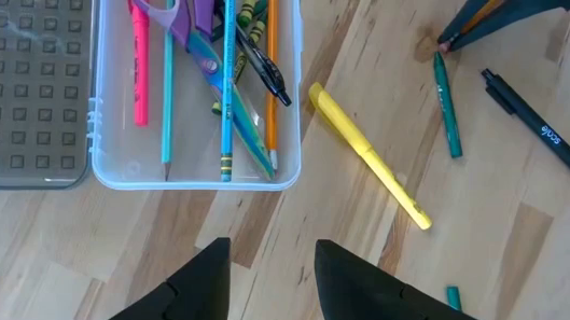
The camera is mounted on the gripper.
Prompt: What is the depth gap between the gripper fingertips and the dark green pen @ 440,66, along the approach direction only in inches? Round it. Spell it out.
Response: Eight inches.

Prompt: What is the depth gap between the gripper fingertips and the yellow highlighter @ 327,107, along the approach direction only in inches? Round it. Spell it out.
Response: Seven inches.

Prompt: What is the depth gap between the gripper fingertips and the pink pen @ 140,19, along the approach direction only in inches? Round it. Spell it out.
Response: Seven inches.

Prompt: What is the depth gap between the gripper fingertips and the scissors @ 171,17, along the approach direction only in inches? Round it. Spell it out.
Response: Seven inches.

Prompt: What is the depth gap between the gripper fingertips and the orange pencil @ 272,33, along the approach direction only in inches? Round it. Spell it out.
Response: Seven inches.

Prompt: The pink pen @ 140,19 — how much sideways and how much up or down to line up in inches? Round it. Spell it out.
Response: Three inches left and four inches up.

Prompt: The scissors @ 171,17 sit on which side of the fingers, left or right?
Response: Left.

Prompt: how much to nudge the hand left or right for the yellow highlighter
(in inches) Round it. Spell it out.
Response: Two inches right.

